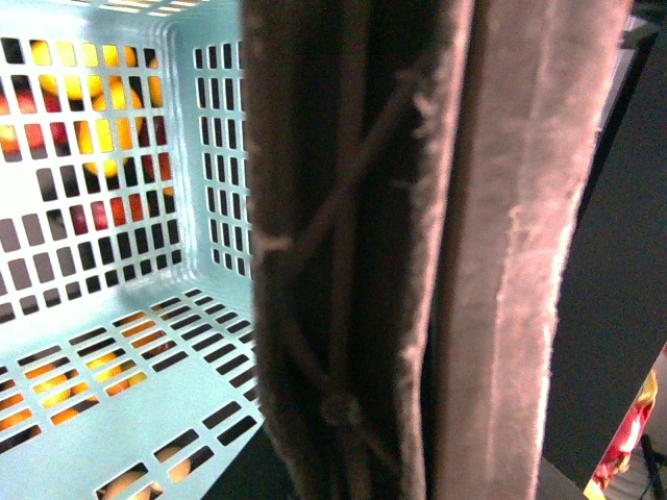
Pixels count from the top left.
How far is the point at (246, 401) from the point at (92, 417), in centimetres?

8.6 centimetres

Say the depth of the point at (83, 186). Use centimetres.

28.3 centimetres

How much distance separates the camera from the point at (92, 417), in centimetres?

23.4 centimetres

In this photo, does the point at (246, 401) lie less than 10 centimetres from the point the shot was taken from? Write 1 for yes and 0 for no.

0

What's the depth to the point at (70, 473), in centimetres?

20.2 centimetres

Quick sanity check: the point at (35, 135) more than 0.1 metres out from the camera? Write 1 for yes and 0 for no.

1

